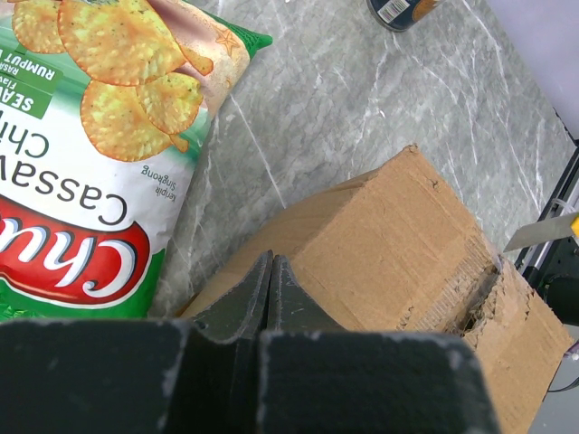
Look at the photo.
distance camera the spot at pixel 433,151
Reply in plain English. Estimated at 42.4 centimetres.
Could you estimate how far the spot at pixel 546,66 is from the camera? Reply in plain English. It's about 51.3 centimetres away.
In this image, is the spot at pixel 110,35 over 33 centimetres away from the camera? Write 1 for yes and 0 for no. 0
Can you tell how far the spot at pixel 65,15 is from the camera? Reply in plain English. The depth is 19.8 centimetres.
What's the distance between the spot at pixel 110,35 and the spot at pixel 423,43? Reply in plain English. approx 36.5 centimetres
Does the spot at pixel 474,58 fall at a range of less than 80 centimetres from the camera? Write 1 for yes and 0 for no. 1
